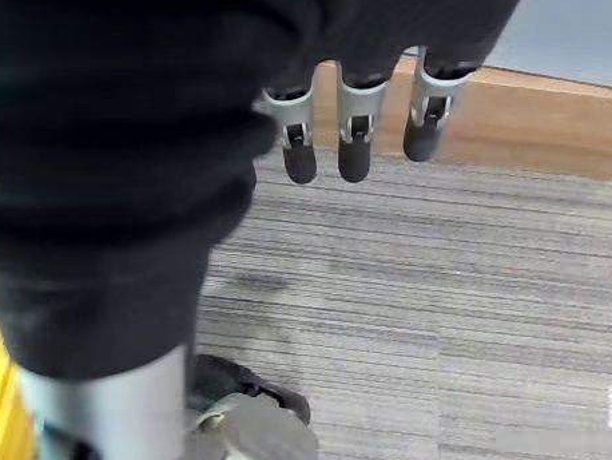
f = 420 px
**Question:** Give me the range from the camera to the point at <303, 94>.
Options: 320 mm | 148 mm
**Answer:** 148 mm

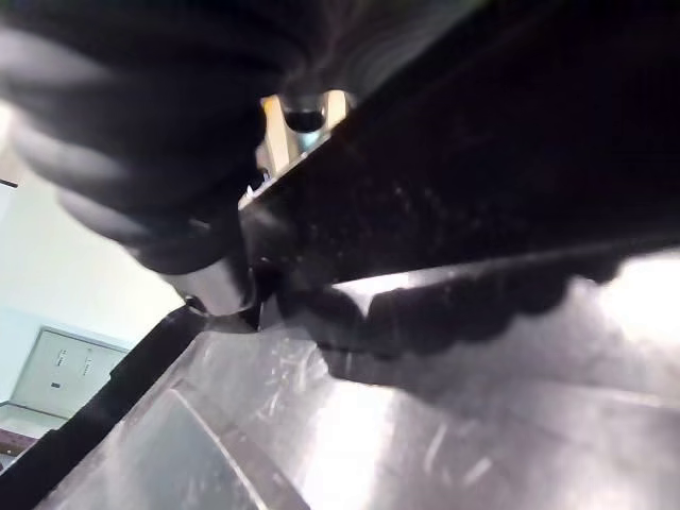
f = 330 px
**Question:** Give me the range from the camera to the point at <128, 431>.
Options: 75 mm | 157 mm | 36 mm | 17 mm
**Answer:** 157 mm

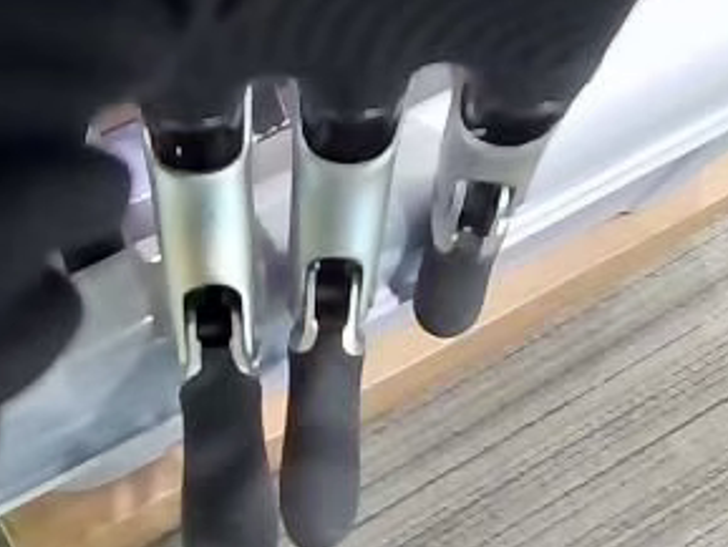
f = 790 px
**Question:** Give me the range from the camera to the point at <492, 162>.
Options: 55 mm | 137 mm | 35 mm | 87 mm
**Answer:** 137 mm

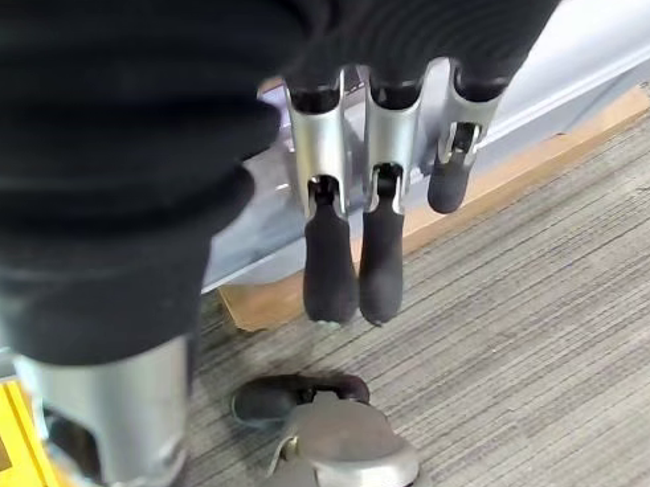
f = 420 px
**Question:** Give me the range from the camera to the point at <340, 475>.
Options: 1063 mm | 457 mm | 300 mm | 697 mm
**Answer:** 300 mm

